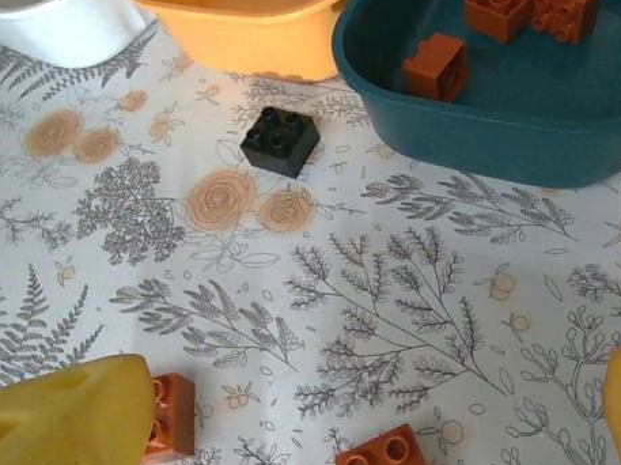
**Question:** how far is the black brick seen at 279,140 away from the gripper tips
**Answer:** 8.4 inches

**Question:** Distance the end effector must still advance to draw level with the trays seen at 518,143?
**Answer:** 5.7 inches

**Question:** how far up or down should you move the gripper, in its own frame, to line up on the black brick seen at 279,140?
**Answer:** Down: 1.3 inches

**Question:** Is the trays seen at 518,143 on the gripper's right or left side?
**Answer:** Right

